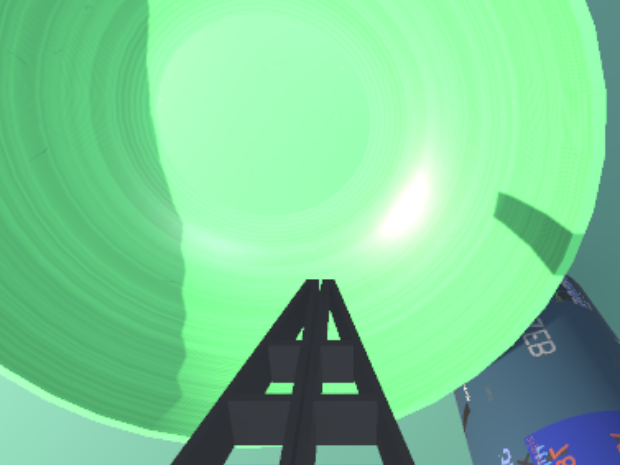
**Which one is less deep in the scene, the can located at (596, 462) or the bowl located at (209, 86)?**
the can

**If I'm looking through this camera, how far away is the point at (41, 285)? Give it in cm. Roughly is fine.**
roughly 17 cm

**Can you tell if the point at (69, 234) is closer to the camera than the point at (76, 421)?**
yep

